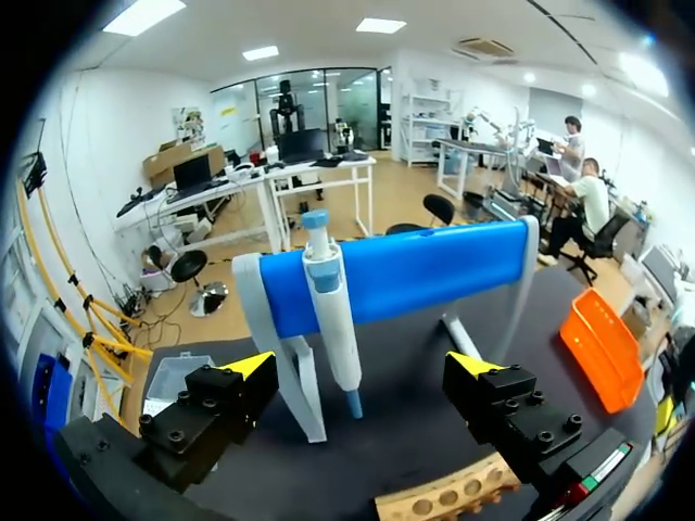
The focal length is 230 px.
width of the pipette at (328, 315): 0.9 inches
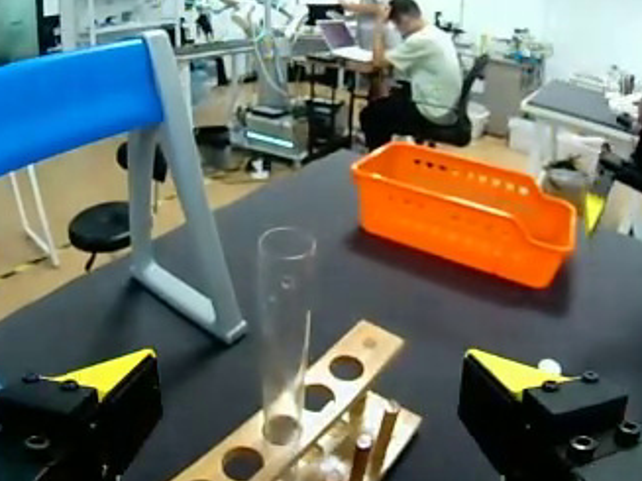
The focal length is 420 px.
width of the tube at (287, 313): 0.8 inches
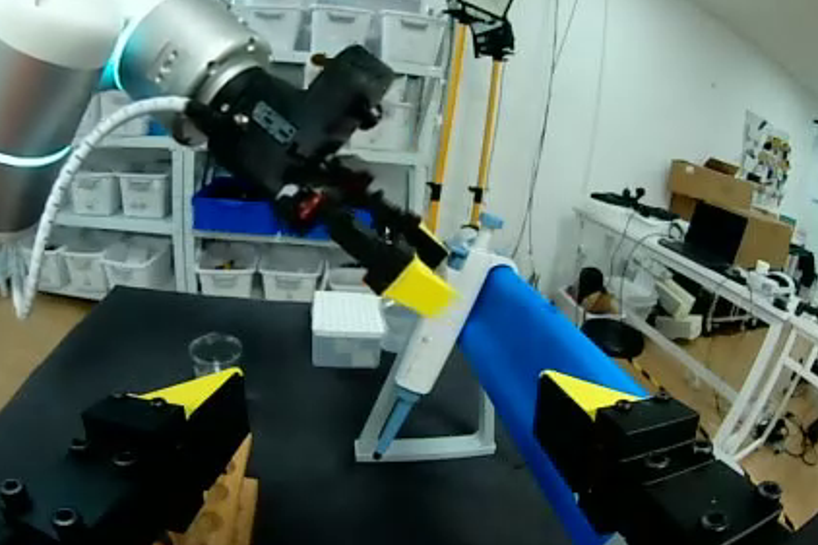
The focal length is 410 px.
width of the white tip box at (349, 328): 4.2 inches
